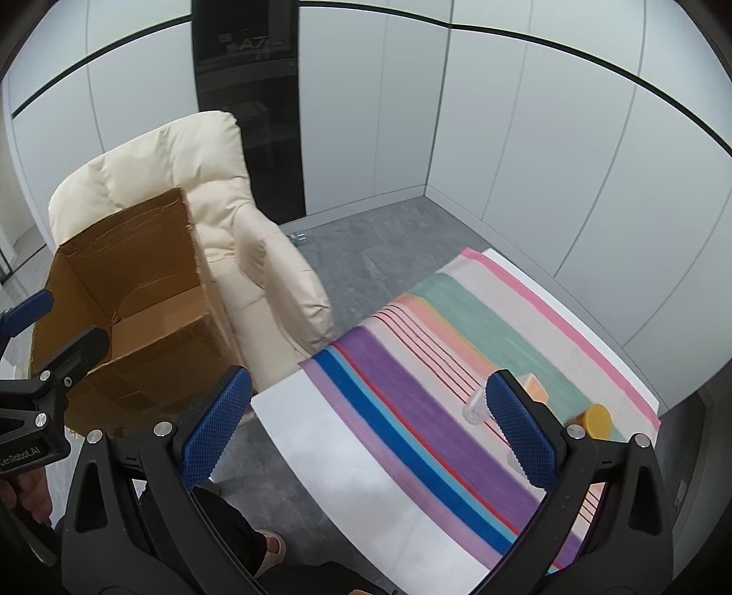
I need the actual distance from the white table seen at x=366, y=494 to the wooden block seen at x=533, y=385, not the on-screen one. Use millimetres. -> Approximately 244 mm
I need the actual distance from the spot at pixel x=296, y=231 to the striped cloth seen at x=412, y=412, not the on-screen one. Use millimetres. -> Approximately 1056 mm
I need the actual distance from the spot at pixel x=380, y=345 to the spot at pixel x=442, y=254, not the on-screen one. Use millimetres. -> Approximately 937 mm
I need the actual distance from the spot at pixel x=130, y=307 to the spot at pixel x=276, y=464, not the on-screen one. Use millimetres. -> Approximately 539 mm
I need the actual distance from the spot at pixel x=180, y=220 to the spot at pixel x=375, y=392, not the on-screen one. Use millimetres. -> Approximately 416 mm
